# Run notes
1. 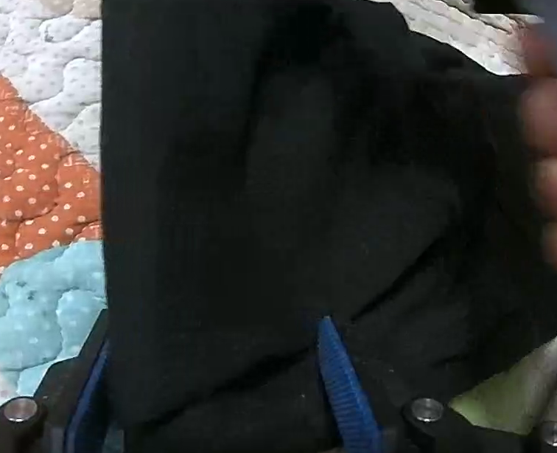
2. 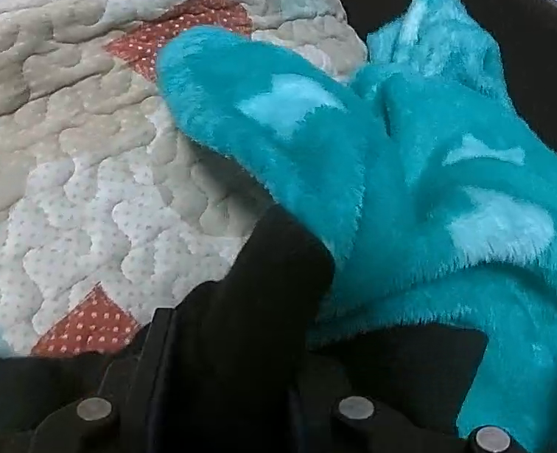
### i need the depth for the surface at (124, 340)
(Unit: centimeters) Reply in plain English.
18.6 cm, roughly.

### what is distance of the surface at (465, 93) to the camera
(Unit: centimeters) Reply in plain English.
Around 24.7 cm.

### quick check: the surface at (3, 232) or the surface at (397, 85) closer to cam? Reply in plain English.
The surface at (3, 232) is in front.

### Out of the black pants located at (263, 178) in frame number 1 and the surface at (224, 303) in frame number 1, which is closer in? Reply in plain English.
Going with the surface at (224, 303) in frame number 1.

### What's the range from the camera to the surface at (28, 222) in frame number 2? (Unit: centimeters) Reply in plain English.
It's about 17.6 cm away.

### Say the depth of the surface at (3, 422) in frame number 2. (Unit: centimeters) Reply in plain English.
11.1 cm or so.

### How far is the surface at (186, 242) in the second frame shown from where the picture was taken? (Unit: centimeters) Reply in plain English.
About 22.0 cm from the camera.

